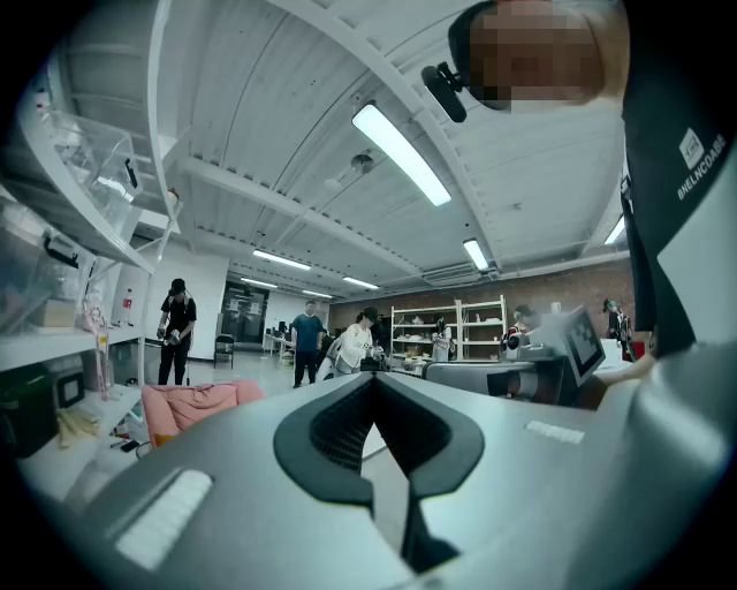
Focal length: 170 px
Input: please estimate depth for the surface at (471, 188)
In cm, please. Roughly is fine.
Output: 161
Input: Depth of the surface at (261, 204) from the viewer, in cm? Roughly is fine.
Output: 222
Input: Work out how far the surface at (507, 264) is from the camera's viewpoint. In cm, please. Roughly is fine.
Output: 353
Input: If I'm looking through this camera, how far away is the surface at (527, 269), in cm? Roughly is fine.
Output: 322
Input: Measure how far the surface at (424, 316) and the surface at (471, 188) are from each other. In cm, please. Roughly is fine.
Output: 382
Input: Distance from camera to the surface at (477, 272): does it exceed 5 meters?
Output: No
